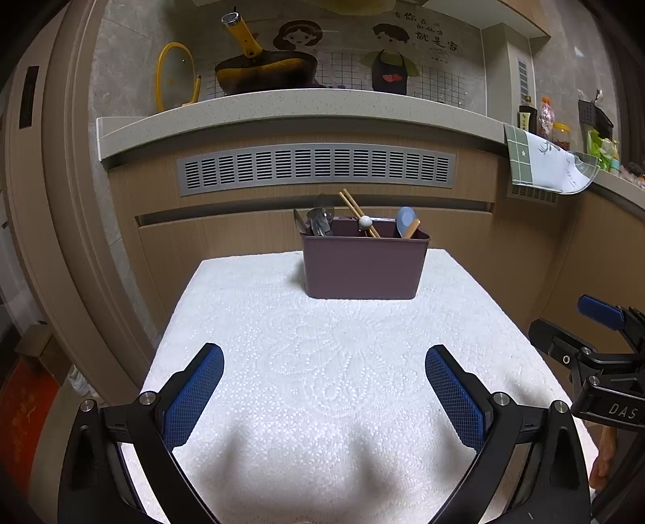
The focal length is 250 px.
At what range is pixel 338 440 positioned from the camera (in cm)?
19.4

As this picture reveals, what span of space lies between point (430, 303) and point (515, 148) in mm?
448

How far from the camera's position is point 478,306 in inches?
14.11

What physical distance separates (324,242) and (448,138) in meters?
0.382

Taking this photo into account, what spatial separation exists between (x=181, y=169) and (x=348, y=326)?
0.440 m

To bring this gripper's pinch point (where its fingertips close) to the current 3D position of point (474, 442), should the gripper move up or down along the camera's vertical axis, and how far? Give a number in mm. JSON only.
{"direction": "down", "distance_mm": 22}

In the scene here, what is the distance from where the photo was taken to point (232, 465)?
0.537 ft

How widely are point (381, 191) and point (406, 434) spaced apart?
0.440 metres

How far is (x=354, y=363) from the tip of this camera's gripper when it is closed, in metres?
0.169

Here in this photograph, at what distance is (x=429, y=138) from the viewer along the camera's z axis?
0.435 metres

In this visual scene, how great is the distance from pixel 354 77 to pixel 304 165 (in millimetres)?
708

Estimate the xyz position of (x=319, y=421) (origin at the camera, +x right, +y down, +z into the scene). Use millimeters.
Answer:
(-4, 148, 213)

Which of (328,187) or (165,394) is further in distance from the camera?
(328,187)

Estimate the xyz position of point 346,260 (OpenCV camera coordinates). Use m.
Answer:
(0.034, -0.016, 0.352)

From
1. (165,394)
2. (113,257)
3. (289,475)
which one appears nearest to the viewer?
(165,394)

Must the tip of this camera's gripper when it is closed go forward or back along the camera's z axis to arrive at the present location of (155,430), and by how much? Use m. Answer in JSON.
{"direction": "back", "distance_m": 0.081}

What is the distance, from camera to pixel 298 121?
40.6 cm

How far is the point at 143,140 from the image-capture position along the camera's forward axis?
0.346 meters

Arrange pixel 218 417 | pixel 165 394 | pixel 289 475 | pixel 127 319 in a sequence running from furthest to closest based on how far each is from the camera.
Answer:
pixel 127 319 > pixel 218 417 > pixel 289 475 > pixel 165 394

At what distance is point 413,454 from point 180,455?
0.223 meters

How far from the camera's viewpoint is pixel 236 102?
34.8cm

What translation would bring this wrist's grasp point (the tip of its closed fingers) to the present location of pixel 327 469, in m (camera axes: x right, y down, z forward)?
(0.004, 0.139, 0.037)

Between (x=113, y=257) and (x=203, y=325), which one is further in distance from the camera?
(x=113, y=257)

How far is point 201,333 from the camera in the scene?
1.029 feet

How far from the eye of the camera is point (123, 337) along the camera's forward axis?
1.487 ft

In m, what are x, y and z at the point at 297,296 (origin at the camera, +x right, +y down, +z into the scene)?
(-0.042, 0.039, 0.397)
